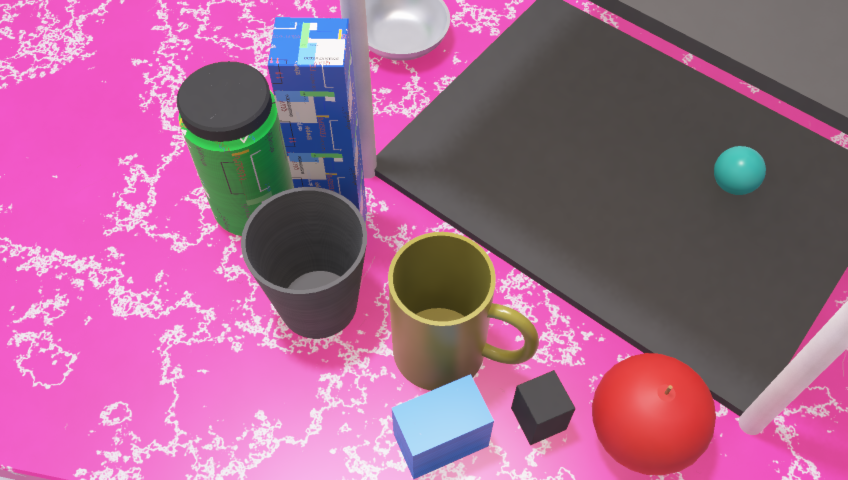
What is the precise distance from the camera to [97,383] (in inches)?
24.53

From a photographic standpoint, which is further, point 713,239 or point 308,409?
point 713,239

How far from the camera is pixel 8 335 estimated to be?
0.643m

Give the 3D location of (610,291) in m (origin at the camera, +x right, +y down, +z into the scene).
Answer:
(0.144, 0.040, 0.655)

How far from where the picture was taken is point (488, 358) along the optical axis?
608 millimetres

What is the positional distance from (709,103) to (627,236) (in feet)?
0.548

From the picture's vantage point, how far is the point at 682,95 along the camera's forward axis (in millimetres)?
760

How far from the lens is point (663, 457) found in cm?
54.0

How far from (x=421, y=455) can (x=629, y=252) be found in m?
0.244

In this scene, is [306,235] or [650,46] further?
[650,46]

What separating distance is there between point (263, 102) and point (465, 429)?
261 mm

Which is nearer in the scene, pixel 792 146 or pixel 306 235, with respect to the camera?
pixel 306 235

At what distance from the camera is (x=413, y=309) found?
25.21 inches

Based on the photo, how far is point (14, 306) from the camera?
25.83 inches

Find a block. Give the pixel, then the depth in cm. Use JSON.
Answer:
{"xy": [442, 426], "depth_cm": 55.2}

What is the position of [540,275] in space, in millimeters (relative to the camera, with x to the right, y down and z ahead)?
(91, 28, 662)

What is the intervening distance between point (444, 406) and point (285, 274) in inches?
6.78

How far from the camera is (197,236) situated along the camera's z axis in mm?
690
